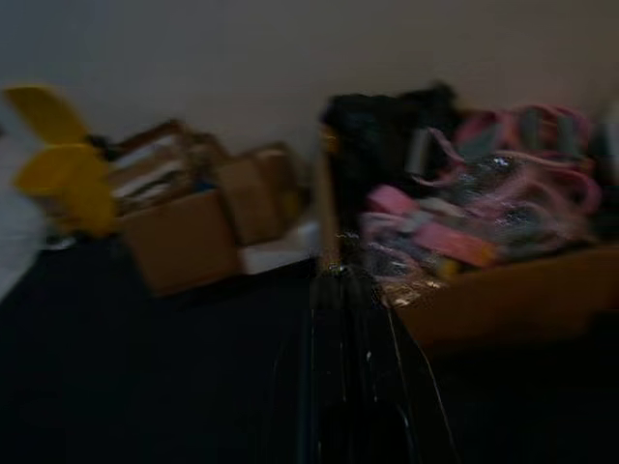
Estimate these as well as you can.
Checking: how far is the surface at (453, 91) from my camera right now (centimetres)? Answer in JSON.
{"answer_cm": 87.4}

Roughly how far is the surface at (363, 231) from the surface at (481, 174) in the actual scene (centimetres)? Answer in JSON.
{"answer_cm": 24.2}

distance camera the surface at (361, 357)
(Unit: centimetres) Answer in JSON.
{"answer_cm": 7.0}

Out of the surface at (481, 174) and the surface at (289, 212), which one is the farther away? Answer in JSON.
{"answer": "surface at (289, 212)"}

